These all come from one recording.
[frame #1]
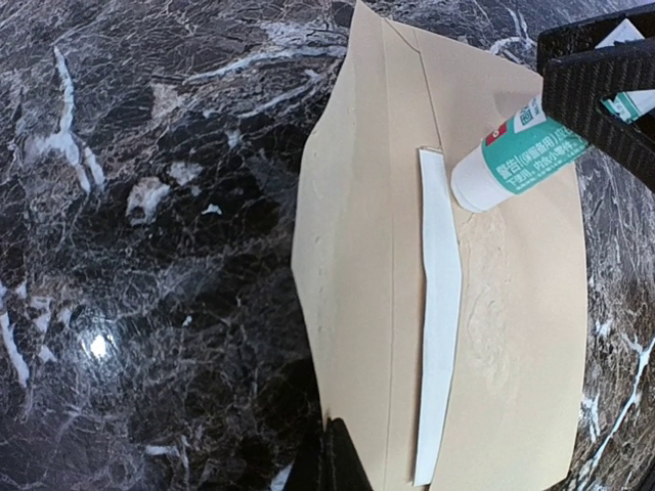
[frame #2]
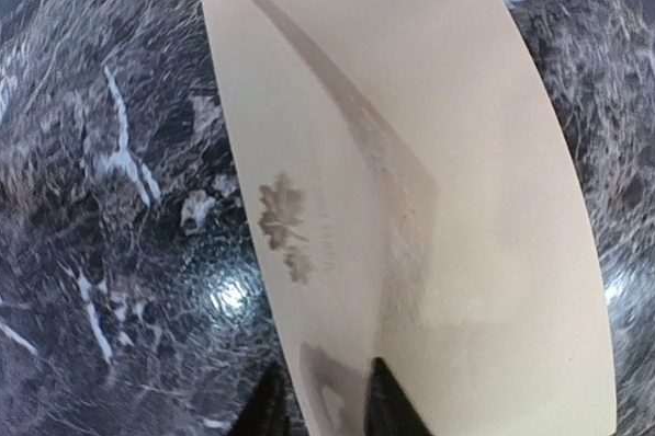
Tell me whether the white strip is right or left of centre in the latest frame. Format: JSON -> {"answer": "left"}
